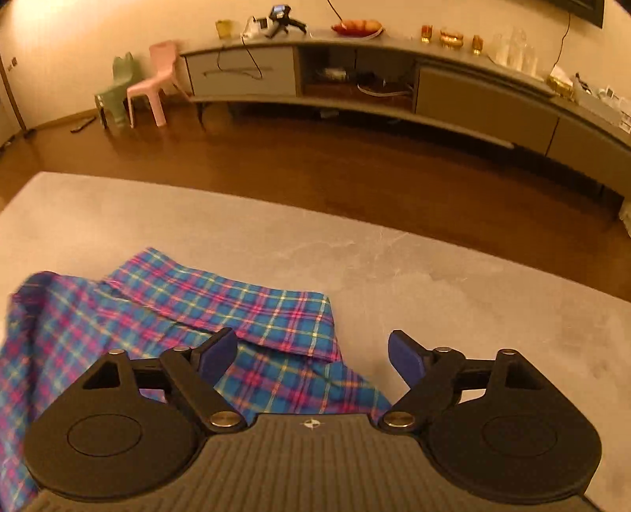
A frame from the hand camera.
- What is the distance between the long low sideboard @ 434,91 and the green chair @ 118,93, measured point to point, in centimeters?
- 206.3 cm
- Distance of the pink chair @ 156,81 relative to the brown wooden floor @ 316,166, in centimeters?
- 124.0 cm
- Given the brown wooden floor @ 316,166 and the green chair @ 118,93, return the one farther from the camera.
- the green chair
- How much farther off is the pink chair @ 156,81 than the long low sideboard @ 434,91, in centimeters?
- 43.1 cm
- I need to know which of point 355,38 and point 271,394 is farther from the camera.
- point 355,38
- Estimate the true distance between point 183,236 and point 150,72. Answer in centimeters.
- 219.1 cm
